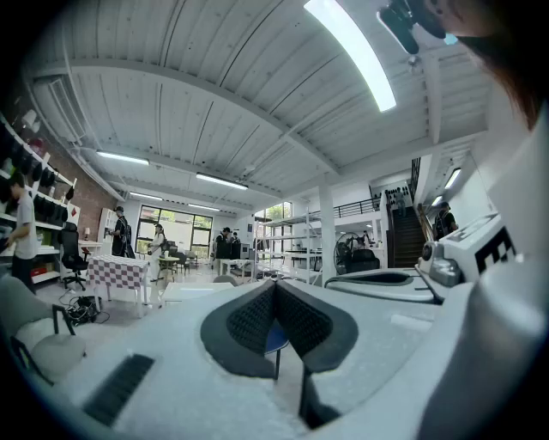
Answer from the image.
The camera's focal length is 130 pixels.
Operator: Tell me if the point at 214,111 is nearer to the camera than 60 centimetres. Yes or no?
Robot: No
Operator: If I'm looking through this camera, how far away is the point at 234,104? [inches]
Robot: 47.0
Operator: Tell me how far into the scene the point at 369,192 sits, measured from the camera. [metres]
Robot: 6.376
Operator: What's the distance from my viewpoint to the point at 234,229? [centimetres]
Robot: 519.9
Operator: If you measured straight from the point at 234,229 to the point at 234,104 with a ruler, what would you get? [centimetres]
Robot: 457.4
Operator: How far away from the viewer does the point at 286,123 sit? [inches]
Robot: 66.9
